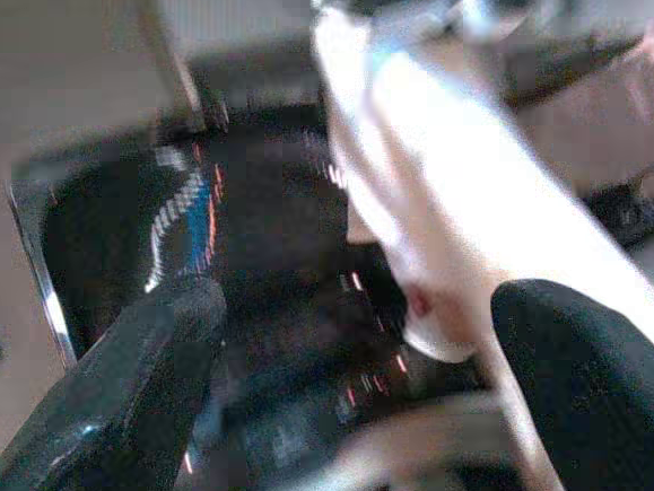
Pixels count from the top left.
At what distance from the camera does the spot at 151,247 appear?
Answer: Approx. 20.6 in.
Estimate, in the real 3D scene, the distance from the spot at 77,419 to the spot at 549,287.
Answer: Approx. 3.3 in.
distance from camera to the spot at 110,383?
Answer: Approx. 2.4 in.
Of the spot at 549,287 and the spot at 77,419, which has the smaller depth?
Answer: The spot at 77,419.
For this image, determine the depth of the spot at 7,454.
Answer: Approx. 2.2 in.
